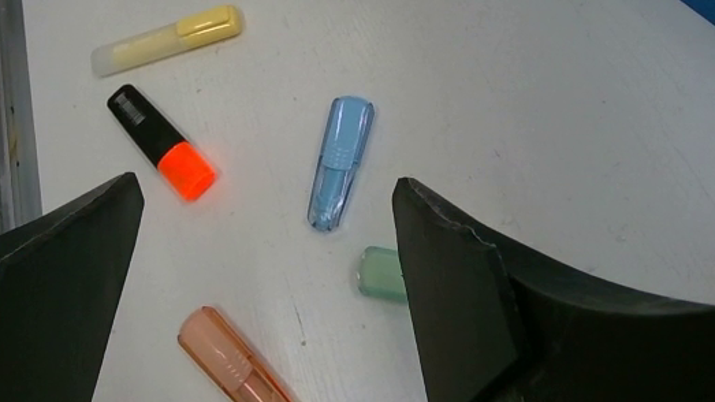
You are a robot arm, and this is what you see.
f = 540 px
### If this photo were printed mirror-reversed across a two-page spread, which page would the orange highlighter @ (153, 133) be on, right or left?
Right

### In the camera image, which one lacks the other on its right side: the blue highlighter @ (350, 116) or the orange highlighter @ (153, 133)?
The blue highlighter

